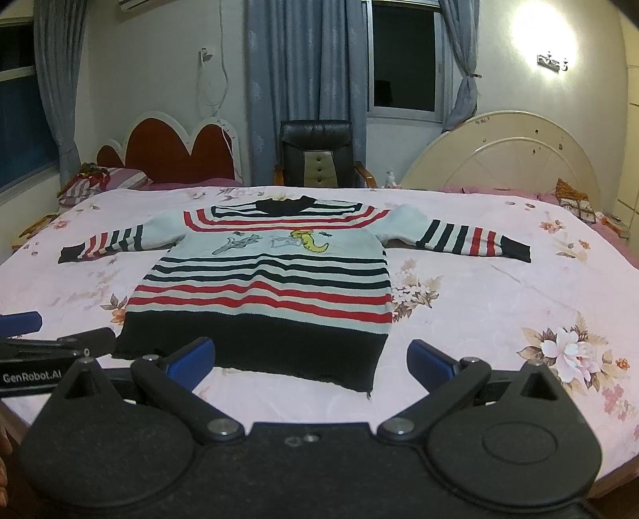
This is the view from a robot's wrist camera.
Prompt: The surface at 407,125 and the surface at 243,211: which of them is farther from the lens?
[1] the surface at 407,125
[2] the surface at 243,211
Response: 1

Prompt: How far does the camera sit from the surface at 147,96?
[1] 170.3 cm
[2] 84.3 cm
[3] 343.9 cm
Response: 1

Prompt: the surface at 127,271 or the surface at 374,293 nearer to camera
[1] the surface at 374,293
[2] the surface at 127,271
Response: 1

Prompt: What's the range from the camera to the surface at 131,58?
[1] 151.5 cm
[2] 38.4 cm
[3] 300.9 cm
[4] 76.3 cm
Response: 1

Prompt: What distance separates the surface at 106,250 from the camera?
[1] 27.9 cm
[2] 40.4 cm
[3] 84.5 cm
[4] 58.4 cm
Response: 4

